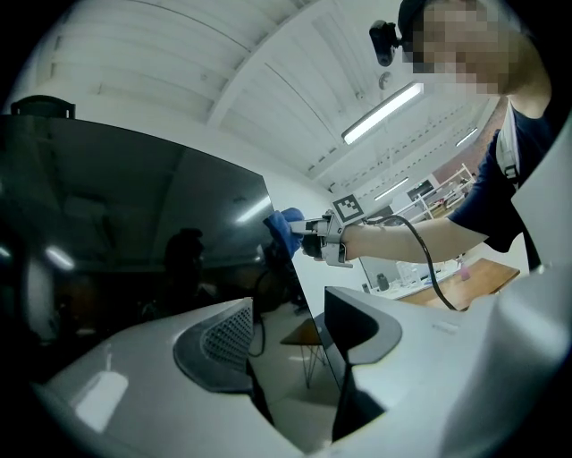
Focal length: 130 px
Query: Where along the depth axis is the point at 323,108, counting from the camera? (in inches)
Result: about 48.8 inches
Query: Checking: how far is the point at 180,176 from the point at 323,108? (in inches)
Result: about 69.1 inches
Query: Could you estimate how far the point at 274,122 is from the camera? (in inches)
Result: about 50.0 inches
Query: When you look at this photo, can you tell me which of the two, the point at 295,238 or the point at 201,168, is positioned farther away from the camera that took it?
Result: the point at 295,238
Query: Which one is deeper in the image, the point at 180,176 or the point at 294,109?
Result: the point at 294,109
